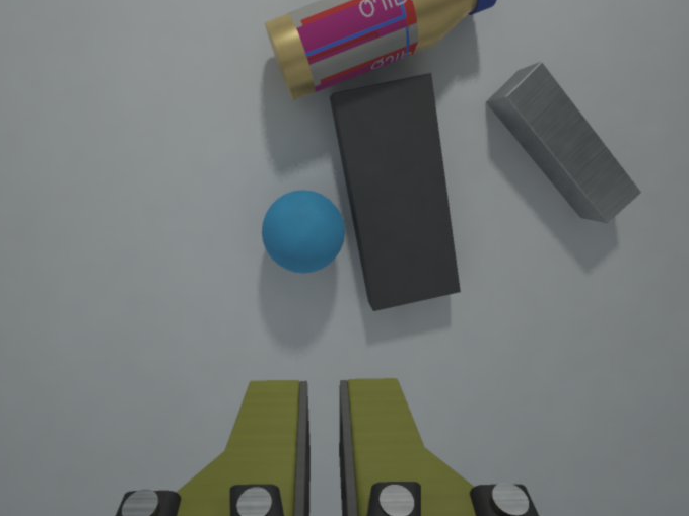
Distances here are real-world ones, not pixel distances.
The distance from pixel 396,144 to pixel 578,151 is 5 inches.
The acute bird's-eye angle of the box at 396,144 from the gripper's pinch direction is 79°.
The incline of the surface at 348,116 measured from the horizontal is 0°.
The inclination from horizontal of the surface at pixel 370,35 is 21°.
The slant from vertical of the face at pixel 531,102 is 90°.
